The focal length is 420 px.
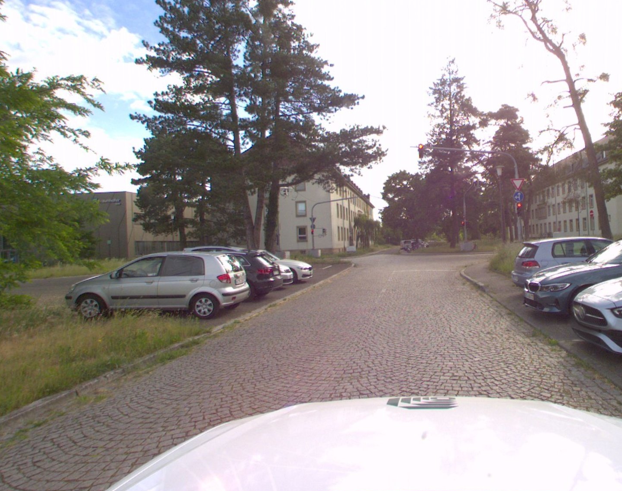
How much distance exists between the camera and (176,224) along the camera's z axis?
53.5m

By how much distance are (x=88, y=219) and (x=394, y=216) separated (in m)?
58.3

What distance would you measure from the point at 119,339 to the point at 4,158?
5945 millimetres

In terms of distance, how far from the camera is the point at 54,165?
1250cm

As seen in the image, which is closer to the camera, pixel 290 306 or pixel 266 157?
pixel 290 306

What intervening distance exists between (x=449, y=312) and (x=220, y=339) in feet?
14.7

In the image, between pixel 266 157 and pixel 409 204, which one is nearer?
pixel 266 157

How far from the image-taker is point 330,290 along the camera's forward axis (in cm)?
1494

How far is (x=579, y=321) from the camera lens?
5.04 m

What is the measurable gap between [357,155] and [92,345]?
23.3m

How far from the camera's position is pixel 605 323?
4385 millimetres

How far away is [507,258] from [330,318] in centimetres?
1134

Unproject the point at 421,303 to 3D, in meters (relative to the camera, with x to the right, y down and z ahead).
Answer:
(2.74, 1.41, 9.99)

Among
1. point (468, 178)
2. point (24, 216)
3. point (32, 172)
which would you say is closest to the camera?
point (24, 216)

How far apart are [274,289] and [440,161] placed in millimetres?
44389

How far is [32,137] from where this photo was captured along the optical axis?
458 inches

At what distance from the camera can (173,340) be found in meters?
7.98

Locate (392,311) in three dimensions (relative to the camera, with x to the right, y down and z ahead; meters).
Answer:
(1.86, 1.45, 9.21)

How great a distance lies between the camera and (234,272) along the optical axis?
10.8 m

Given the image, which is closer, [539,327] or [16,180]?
[539,327]

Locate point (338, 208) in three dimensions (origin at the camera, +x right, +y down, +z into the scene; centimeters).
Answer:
(465, -560, 6496)

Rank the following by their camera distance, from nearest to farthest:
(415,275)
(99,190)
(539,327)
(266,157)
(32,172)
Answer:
(539,327) < (99,190) < (32,172) < (415,275) < (266,157)

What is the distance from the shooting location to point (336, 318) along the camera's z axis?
8.93 m
